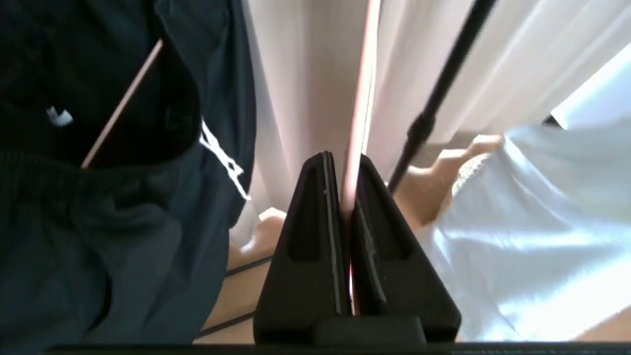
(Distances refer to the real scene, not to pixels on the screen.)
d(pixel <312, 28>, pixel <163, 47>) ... 0.34m
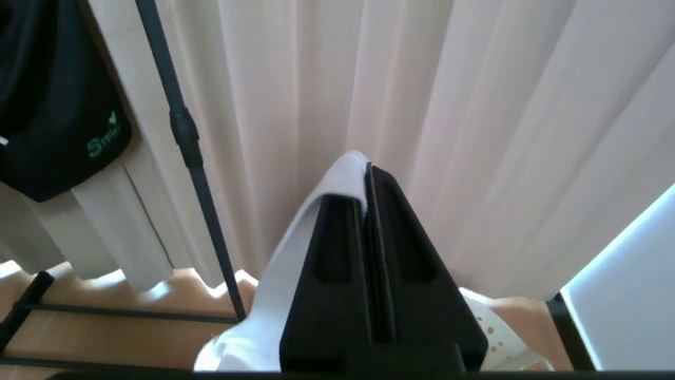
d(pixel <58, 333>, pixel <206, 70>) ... 1.02m
